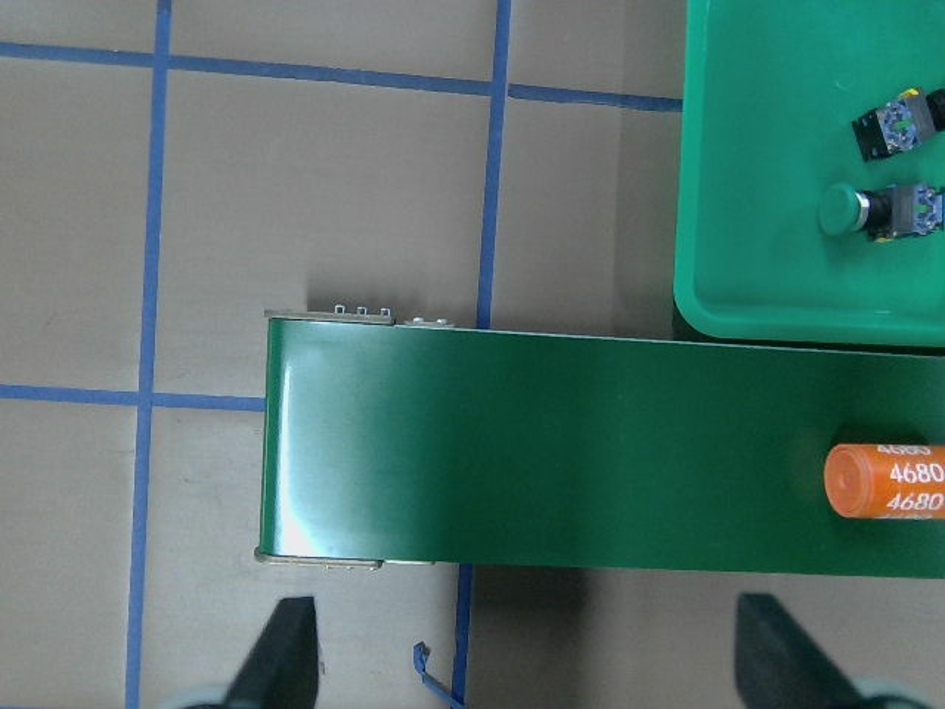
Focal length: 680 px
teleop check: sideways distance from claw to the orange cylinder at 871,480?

right by 230 mm

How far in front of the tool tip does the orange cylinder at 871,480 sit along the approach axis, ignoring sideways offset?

254 mm

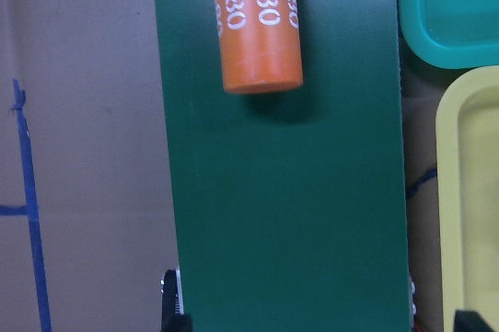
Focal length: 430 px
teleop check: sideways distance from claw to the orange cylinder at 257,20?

left by 29 mm

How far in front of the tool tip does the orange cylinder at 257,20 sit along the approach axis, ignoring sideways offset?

71 mm

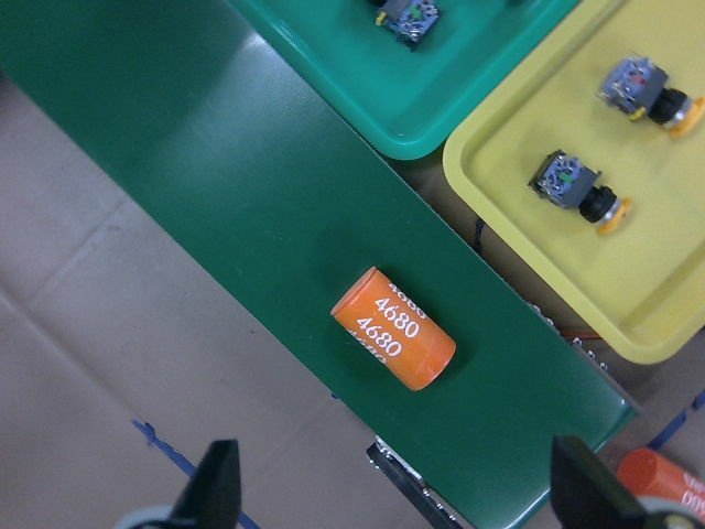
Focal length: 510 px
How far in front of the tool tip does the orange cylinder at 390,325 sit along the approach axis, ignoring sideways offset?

184 mm

